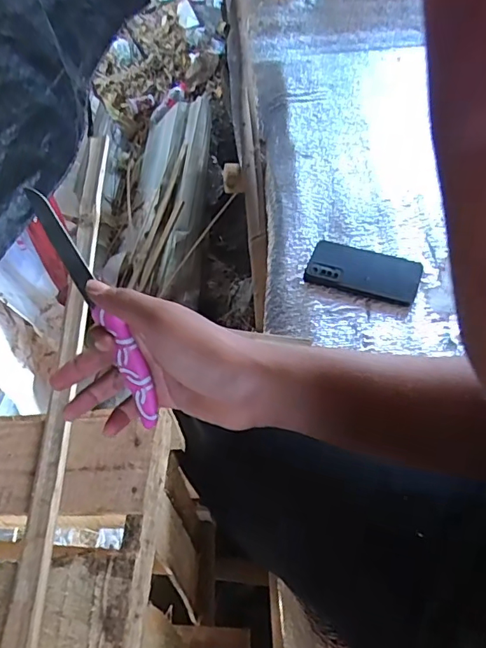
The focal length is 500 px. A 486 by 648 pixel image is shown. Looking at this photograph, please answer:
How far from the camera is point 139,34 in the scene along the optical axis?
7.983 feet

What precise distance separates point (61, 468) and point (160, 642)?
18.9 cm

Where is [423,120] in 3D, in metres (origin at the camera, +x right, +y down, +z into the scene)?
(0.431, -0.486, 1.198)

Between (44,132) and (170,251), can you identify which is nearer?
(44,132)

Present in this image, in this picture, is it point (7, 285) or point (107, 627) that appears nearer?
point (107, 627)

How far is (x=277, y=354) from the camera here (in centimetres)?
30.4

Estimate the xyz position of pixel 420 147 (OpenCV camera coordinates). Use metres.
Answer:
(0.444, -0.443, 1.256)

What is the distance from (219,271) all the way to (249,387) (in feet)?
3.878

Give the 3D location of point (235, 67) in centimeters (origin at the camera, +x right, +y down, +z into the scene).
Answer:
(-1.6, -57.4, 112.2)

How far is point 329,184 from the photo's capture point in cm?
83.4

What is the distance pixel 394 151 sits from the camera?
1291 mm

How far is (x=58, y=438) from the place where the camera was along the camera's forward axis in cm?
43.8

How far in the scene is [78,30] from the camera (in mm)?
1133

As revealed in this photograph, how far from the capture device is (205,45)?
222.6 cm

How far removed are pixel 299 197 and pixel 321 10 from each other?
0.697 metres

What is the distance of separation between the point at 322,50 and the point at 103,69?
1377 millimetres

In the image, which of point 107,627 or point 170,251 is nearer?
point 107,627

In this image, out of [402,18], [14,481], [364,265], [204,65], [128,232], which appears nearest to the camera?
[14,481]

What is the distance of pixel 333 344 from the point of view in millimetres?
680

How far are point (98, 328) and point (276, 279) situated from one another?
1.438 ft

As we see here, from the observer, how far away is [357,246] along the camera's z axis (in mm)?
765

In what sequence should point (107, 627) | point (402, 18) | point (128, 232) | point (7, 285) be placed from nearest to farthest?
point (107, 627), point (7, 285), point (402, 18), point (128, 232)

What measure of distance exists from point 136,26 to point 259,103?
6.048 feet
